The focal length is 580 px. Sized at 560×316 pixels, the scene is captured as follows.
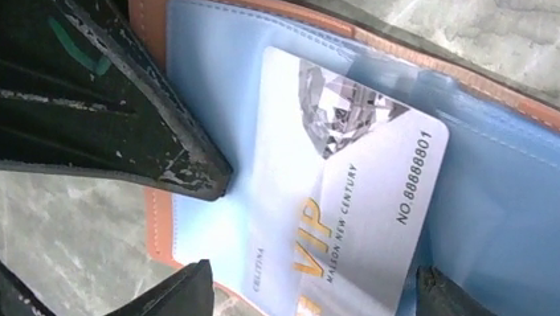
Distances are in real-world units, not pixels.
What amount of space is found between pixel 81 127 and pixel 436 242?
0.10 meters

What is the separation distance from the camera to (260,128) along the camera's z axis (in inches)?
6.21

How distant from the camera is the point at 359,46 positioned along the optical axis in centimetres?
13.8

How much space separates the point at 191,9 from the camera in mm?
152

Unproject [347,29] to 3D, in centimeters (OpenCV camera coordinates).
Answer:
(1.7, -3.1, 14.2)

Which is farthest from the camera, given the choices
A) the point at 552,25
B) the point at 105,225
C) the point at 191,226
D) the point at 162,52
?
the point at 105,225

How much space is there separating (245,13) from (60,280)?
210 mm

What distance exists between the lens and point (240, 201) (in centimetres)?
17.5

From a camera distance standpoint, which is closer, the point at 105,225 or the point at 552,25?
the point at 552,25

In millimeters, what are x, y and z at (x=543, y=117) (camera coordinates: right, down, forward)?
(55, -9, 116)

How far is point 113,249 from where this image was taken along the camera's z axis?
0.837 feet

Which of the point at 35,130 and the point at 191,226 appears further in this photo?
the point at 191,226

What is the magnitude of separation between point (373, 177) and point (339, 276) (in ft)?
0.11

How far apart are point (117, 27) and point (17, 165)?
48 millimetres

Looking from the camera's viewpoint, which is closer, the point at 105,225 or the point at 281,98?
the point at 281,98

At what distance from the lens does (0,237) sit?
33.1 cm

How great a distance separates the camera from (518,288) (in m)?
0.12

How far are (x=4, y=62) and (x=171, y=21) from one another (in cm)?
4.1

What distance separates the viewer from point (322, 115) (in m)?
0.14

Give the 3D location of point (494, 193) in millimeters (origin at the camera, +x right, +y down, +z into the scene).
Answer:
(47, 8, 121)

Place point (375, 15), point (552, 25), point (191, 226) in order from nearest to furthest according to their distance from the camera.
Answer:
point (552, 25), point (375, 15), point (191, 226)

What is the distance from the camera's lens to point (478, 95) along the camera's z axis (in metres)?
0.12

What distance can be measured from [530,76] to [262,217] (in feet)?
0.28
